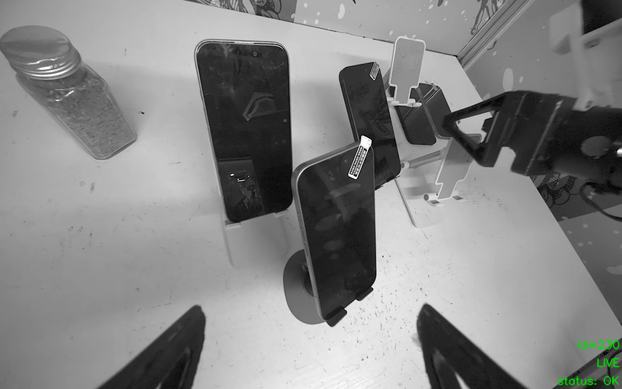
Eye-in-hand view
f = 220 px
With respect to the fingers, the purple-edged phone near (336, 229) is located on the right.
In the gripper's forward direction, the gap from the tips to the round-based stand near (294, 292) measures 0.122 metres.
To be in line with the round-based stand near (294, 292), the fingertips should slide 0.016 metres to the left.
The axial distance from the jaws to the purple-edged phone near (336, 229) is 0.080 metres.
